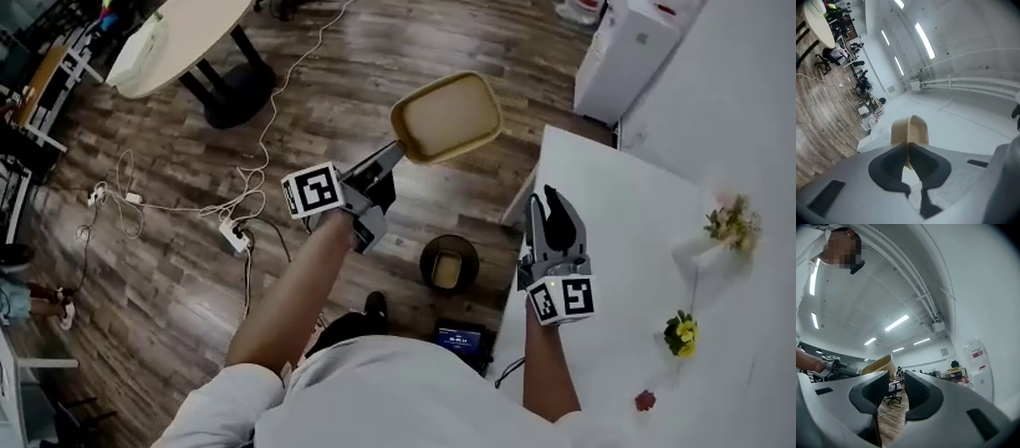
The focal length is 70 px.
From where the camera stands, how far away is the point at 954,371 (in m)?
2.240

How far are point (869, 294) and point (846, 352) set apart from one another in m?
4.169

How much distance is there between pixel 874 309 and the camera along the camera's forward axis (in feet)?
9.150

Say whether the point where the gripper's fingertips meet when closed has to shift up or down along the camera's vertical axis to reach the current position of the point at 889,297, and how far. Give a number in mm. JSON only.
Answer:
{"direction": "up", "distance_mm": 1675}

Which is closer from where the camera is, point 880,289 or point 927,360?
point 880,289

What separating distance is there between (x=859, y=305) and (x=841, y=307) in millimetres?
1036

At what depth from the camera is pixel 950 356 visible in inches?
176.85

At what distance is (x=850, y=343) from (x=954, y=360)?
25.649ft

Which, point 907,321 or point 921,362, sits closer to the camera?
point 907,321

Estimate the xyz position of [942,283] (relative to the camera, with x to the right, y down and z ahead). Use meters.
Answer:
(0.836, -1.186, 1.233)

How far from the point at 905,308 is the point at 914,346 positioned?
3.985m

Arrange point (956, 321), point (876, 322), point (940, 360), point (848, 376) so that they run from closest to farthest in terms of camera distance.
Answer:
point (848, 376)
point (956, 321)
point (876, 322)
point (940, 360)

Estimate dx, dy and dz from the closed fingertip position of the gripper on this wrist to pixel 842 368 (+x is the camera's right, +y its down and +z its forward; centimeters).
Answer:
(-23.1, 7.3, 6.2)

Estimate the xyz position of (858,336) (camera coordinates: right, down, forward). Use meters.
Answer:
(-3.754, 0.033, 4.188)

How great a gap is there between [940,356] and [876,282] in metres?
5.871

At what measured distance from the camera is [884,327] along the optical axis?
3.902m

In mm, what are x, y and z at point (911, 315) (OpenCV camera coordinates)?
(185, -1085, 3381)

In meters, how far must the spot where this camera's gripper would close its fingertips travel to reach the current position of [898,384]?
2.454

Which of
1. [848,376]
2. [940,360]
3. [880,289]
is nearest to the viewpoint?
[848,376]

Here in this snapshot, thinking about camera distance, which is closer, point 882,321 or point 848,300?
point 848,300

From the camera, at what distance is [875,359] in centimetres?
500.6

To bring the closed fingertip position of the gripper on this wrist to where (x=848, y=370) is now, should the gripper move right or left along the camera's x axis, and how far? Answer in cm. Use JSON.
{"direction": "left", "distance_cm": 20.2}

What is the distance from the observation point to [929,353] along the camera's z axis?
5331 millimetres

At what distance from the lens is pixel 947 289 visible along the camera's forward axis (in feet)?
3.904

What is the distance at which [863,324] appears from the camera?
10.983 ft

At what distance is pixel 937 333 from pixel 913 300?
306.2cm

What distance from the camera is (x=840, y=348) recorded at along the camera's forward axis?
3.024m
